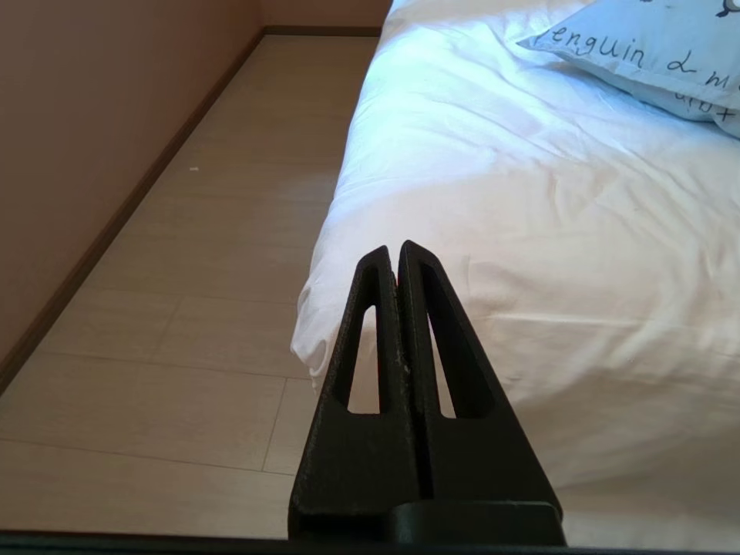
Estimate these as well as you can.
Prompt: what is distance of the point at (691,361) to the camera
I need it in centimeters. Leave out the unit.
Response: 36.9

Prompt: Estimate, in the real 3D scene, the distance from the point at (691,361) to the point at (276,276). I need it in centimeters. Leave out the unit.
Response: 95.8

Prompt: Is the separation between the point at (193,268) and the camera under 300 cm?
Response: Yes

